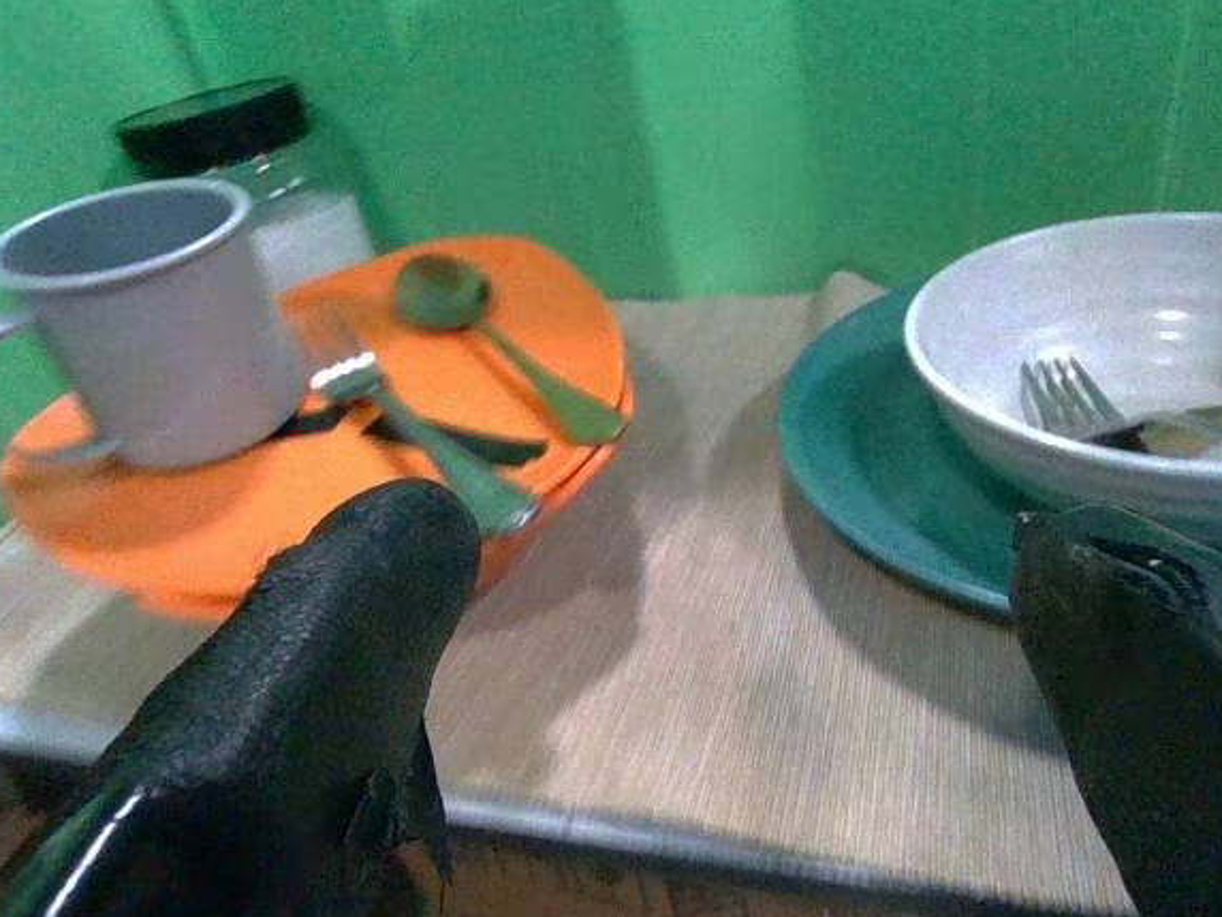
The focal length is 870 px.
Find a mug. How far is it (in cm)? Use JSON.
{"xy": [137, 278], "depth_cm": 24.6}
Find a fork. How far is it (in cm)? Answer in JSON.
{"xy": [351, 375], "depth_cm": 31.0}
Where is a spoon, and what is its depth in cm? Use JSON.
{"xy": [441, 289], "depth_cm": 34.8}
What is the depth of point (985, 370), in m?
0.287
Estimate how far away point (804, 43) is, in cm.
37.8
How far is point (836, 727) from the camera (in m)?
0.227
